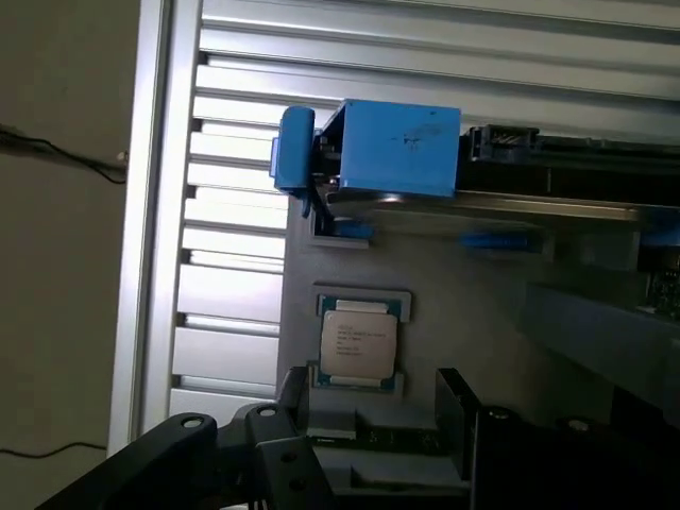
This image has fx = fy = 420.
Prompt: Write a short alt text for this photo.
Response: Robot gripper over a computer processor in a grey holder, with a blue part nearby.

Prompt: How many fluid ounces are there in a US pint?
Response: There are 16 US fluid ounces in a US pint.

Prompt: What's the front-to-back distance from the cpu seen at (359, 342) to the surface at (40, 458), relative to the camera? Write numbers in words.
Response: eighty-seven centimetres

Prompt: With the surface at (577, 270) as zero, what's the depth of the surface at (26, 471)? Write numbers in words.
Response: eighty-seven centimetres

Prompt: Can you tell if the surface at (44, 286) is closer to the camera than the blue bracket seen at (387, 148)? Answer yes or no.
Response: no

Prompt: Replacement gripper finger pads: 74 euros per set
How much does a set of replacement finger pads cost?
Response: A set of replacement finger pads costs 74 euros.

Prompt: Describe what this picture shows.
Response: A black robot gripper is held above a grey tray with a computer processor in it, next to a bright blue part and a slatted metal surface.

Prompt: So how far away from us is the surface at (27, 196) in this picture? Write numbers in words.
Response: one hundred seven centimetres

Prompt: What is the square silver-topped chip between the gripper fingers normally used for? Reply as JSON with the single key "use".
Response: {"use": "processing instructions and running programs in a computer"}

